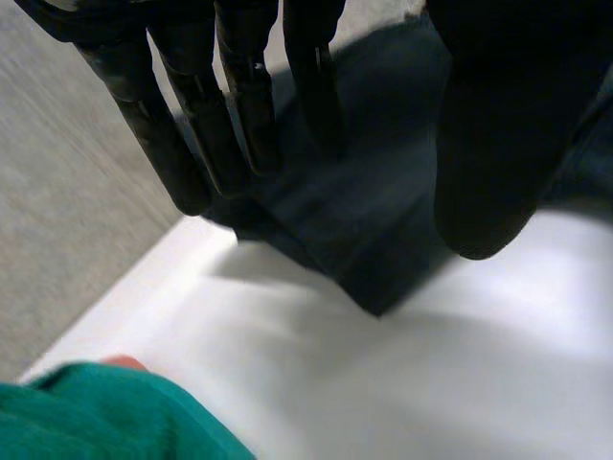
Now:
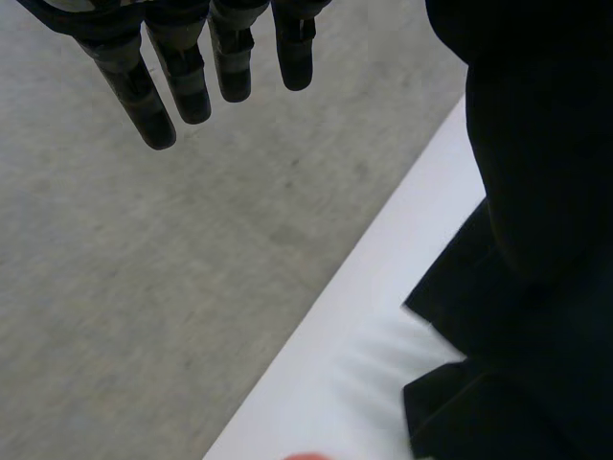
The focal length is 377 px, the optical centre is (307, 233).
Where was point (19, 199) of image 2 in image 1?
out of view
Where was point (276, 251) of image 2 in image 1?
[121, 176]
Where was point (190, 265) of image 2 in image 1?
[0, 172]
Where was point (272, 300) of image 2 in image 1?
[109, 230]
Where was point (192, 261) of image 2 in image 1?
[4, 167]
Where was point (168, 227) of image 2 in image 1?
out of view
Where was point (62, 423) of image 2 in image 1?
out of view
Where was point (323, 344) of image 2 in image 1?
[159, 271]
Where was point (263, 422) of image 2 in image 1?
[75, 353]
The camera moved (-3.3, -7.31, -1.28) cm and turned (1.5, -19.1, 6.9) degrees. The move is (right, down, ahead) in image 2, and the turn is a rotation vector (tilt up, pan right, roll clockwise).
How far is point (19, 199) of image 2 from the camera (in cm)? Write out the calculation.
In image 1: out of view, so can't triangulate
Depth ≈ 48.9 cm
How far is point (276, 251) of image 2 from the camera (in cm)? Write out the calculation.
In image 1: (121, 176)
Lens distortion: small
Without the rotation = (121, 176) rotated by (-1.5, 19.1, -6.9) degrees = (255, 205)
Parallax in y = 205 - 251 = -46 px
Pixels from centre = 205 - 233 = -28 px
Depth = (focal length · move down - pixels from centre · move ahead) / parallax = (377 · (-7.31) - (-28) · (-1.28)) / (-46) = (-2755.87 - 35.84) / (-46) = -2791.71 / (-46) = 60.7 cm
